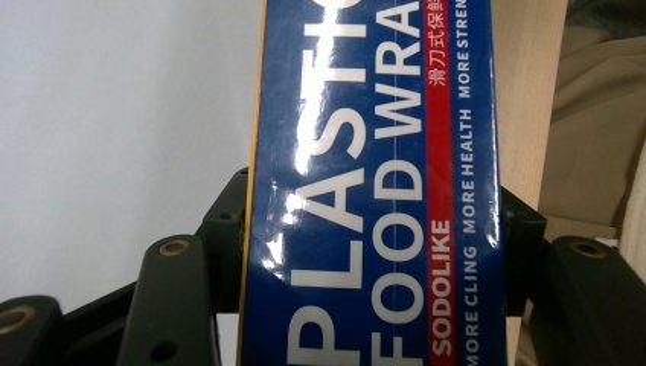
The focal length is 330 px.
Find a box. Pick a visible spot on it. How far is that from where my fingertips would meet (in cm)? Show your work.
Where the fingertips would meet: at (352, 189), depth ~ 11.2 cm
Box: at (374, 285), depth ~ 6.0 cm
Ahead = object depth - fingertip depth = 6.0 - 11.2 = -5.2 cm
Right of the fingertips ~ -0.1 cm
Down from the fingertips ~ 1.7 cm
Distance = sqrt(ahead**2 + right**2 + down**2) = sqrt((-5.2)**2 + (-0.1)**2 + 1.7**2) = 5.5 cm
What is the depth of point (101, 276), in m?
0.160
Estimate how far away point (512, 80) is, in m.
0.208
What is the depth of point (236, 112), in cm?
17.6
